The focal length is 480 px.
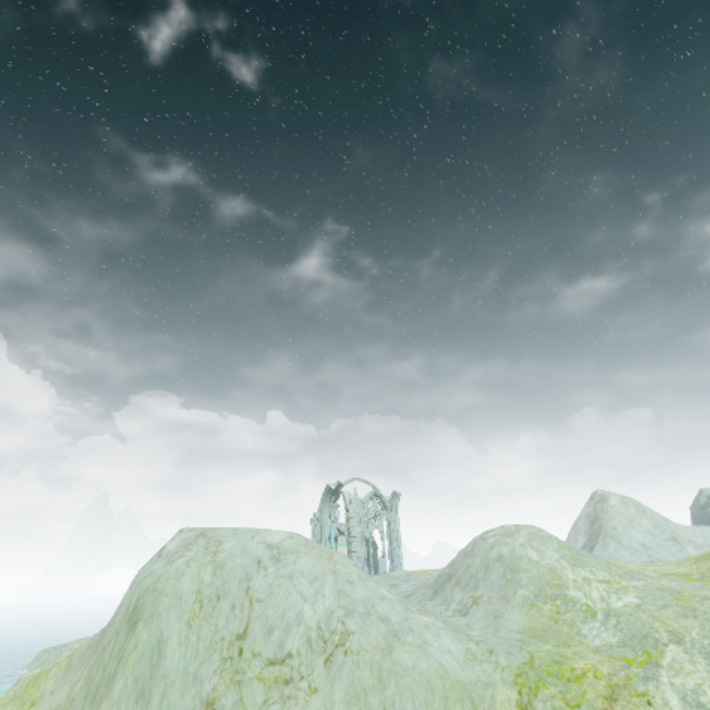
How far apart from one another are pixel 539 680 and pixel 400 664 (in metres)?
4.78

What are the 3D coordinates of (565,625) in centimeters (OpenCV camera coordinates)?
(851, 1117, 1893)

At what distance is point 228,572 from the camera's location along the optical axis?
2068 cm

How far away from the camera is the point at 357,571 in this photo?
21.2 metres

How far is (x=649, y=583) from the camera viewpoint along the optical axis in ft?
68.5

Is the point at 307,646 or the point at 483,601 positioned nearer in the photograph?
the point at 307,646

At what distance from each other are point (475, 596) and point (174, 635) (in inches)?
538

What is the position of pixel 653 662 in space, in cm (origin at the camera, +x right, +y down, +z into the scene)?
(1018, 1068, 1588)

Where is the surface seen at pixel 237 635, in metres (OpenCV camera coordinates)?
(-4.69, 11.43, 18.69)

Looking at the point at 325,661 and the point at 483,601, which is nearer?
the point at 325,661

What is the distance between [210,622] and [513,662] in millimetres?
11825

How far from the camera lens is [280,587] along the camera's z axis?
20.0m

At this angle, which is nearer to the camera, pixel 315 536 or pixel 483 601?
pixel 483 601

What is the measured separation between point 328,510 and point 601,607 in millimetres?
36333

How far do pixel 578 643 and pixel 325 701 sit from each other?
9.77m

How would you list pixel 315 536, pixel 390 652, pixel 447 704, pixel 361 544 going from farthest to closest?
pixel 315 536 → pixel 361 544 → pixel 390 652 → pixel 447 704

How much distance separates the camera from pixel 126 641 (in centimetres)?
1920

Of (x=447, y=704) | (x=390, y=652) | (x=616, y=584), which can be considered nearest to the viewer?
(x=447, y=704)

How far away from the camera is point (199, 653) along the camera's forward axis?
18.3 m

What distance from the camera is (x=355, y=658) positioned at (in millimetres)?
17210

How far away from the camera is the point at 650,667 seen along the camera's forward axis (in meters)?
15.7

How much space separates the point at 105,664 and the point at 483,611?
1642cm

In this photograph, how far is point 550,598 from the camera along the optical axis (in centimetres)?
2052
